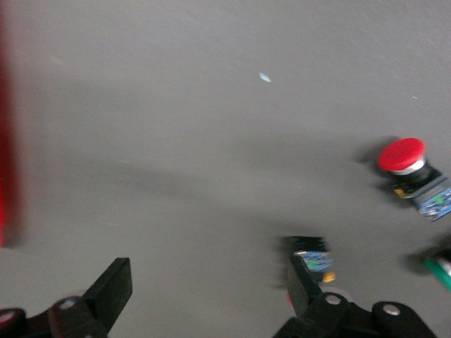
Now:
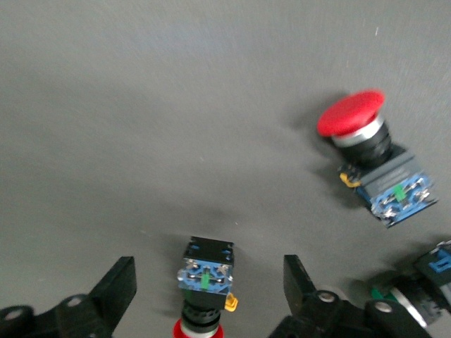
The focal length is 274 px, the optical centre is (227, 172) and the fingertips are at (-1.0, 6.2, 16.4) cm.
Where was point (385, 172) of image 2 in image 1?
[428, 188]
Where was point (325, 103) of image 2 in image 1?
[382, 144]
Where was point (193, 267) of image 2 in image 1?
[303, 256]
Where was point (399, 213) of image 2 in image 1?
[440, 211]
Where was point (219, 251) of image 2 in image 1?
[316, 244]
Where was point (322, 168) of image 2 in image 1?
[381, 184]
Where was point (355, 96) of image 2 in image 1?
[404, 142]
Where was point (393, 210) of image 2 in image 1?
[435, 210]
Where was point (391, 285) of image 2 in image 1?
[438, 256]
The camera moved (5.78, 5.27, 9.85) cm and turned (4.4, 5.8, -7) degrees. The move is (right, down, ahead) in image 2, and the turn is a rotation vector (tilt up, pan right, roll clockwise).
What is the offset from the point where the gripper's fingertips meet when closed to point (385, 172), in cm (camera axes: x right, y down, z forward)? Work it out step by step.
Same point in image 1: (428, 188)
Lens distortion: small
Corrected for the turn = (428, 188) rotated by (-4.4, -5.8, 7) degrees = (386, 229)
Disparity in y = 229 − 172 = 57 px
Pixels from centre = 229 − 172 = 57 px
Depth = (focal length × move down − pixels from centre × move ahead) ÷ disparity = (274 × 5.27 − 57 × 9.85) ÷ 57 = (1443.98 − 561.45) ÷ 57 = 882.53 ÷ 57 = 15.5 cm
Right of the camera = (x − centre x) × depth ÷ focal length = (385 − 227) × 15.5 ÷ 274 = 8.9 cm
Down from the camera = (y − centre y) × depth ÷ focal length = (172 − 172) × 15.5 ÷ 274 = 0.0 cm
From the fingertips = (right, down, depth) − fingertips = (8.9, 0.0, 15.5) − (-1.0, 6.2, 16.4) = (9.9, -6.2, -0.9) cm
Would the fingertips close on that exact spot? no
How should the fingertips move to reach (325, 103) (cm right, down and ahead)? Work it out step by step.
Same point in image 1: (382, 144)
Lens distortion: small
Corrected for the turn = (382, 144) rotated by (-4.4, -5.8, 7) degrees = (348, 182)
Disparity in y = 182 − 103 = 79 px
Pixels from centre = 182 − 172 = 10 px
Depth = (focal length × move down − pixels from centre × move ahead) ÷ disparity = (274 × 5.27 − 10 × 9.85) ÷ 79 = (1443.98 − 98.5) ÷ 79 = 1345.48 ÷ 79 = 17.0 cm
Right of the camera = (x − centre x) × depth ÷ focal length = (325 − 227) × 17.0 ÷ 274 = 6.1 cm
Down from the camera = (y − centre y) × depth ÷ focal length = (103 − 172) × 17.0 ÷ 274 = -4.3 cm
From the fingertips = (right, down, depth) − fingertips = (6.1, -4.3, 17.0) − (-1.0, 6.2, 16.4) = (7.1, -10.5, 0.6) cm
Would the fingertips close on that exact spot? no
